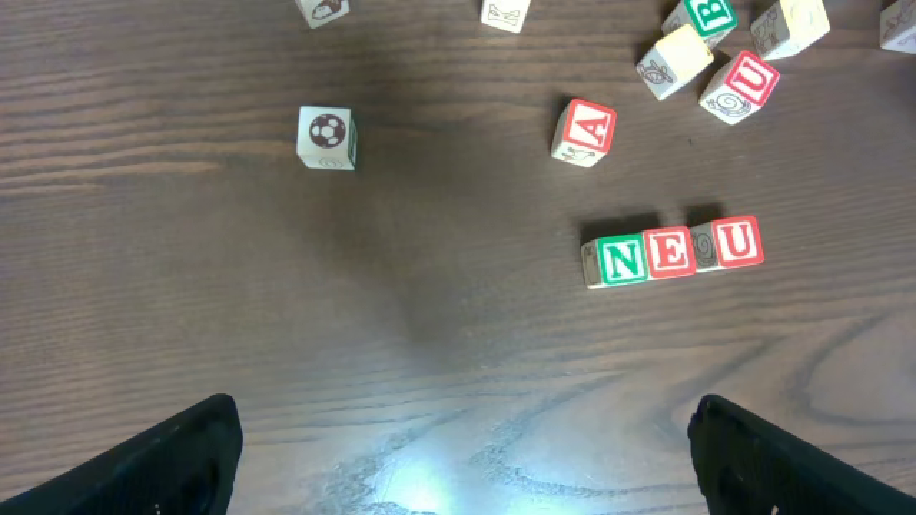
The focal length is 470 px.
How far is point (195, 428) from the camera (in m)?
0.084
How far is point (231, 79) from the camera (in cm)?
30.4
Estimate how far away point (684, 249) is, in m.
0.284
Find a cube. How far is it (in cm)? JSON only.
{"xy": [325, 143], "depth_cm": 27.4}
